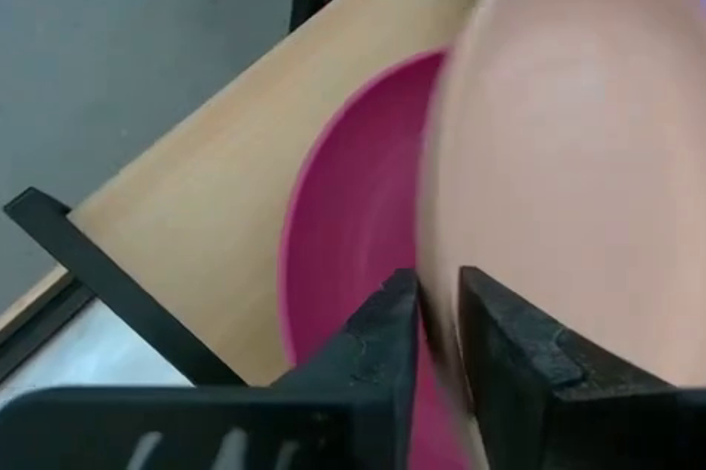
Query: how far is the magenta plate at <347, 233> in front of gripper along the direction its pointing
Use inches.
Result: Approximately 4.5in.
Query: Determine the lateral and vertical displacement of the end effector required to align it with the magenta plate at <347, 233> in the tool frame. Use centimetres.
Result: Go 3.3cm to the left and 3.4cm down.
